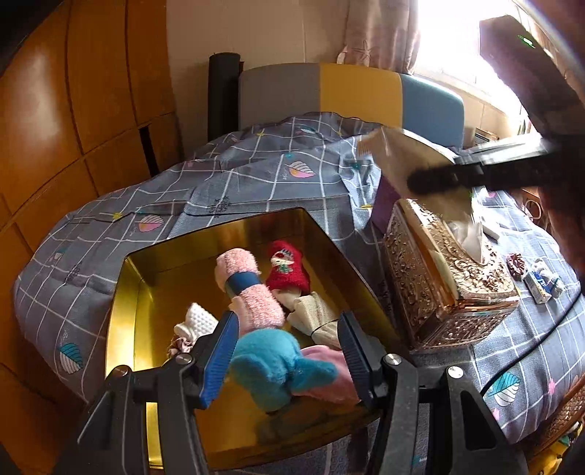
<question>The gold tin @ (x=124, y=329) is how far from the camera?</question>
<answer>~20.9 centimetres</answer>
<question>Is the bed @ (x=256, y=183) located more distant from the camera compared to the surface at (x=431, y=94)? (yes/no)</question>
<answer>no</answer>
<question>I need the actual distance from the bed @ (x=256, y=183) to the rolled pink towel @ (x=249, y=292), not the on-screen one.</question>
<answer>~32.3 centimetres</answer>
<question>What's the additional depth of the surface at (x=171, y=324) compared with the ornate gold tissue box @ (x=439, y=285)?</question>
<answer>~8.3 centimetres</answer>
<question>Estimate the true distance between the surface at (x=171, y=324) and the gold tin @ (x=124, y=329).</question>
<answer>~6.3 centimetres</answer>
<question>Which one is deeper in the image, the rolled pink towel @ (x=249, y=292) or the surface at (x=414, y=394)?</question>
<answer>the rolled pink towel @ (x=249, y=292)</answer>
<question>What's the depth to the red sock @ (x=289, y=270)?</question>
<answer>~25.0 centimetres</answer>
